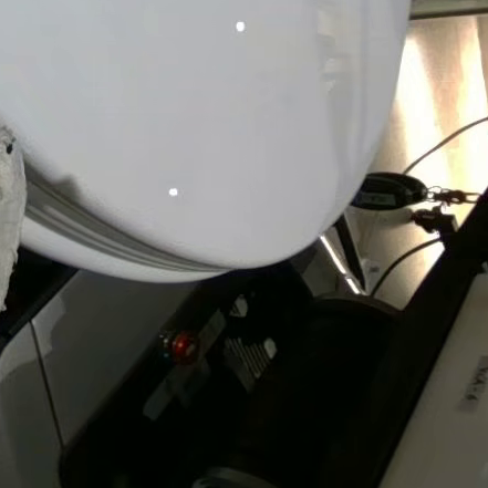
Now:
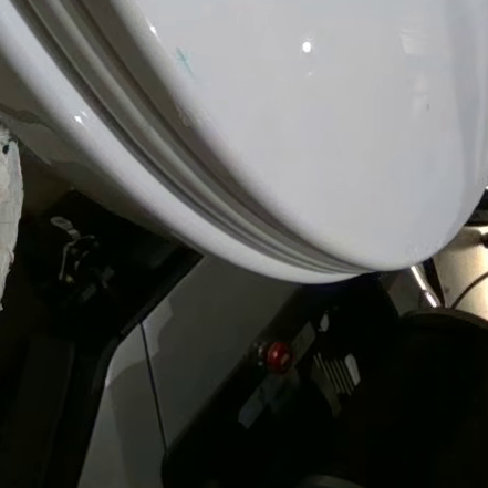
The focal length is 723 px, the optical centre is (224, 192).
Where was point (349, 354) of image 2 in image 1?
[267, 338]
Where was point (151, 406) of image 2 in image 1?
[45, 406]
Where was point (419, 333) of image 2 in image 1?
[326, 319]
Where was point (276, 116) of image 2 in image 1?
[98, 117]
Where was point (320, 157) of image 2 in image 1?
[157, 157]
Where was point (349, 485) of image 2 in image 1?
[247, 477]
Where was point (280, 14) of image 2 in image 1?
[99, 8]
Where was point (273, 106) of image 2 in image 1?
[95, 106]
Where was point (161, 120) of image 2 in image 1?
out of view
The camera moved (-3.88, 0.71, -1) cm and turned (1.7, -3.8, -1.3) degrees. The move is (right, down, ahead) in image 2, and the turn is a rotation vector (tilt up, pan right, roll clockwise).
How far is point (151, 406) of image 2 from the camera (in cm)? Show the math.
Match in image 1: (45, 406)
Lens distortion: small
With the camera's turn undone = (45, 406) rotated by (-1.7, 3.8, 1.3) degrees = (89, 423)
Shift in x = 89 - 151 = -62 px
Pixels from centre = 89 - 224 = -135 px
Depth = (focal length · move right - pixels from centre · move ahead) / shift = (723 · (-3.88) - (-135) · (-1)) / (-62) = (-2805.24 - 135) / (-62) = -2940.24 / (-62) = 47.4 cm
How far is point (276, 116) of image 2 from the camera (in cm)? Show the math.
Match in image 1: (98, 117)
Lens distortion: small
With the camera's turn undone = (98, 117) rotated by (-1.7, 3.8, 1.3) degrees = (149, 137)
Shift in x = 149 - 276 = -127 px
Pixels from centre = 149 - 224 = -75 px
Depth = (focal length · move right - pixels from centre · move ahead) / shift = (723 · (-3.88) - (-75) · (-1)) / (-127) = (-2805.24 - 75) / (-127) = -2880.24 / (-127) = 22.7 cm
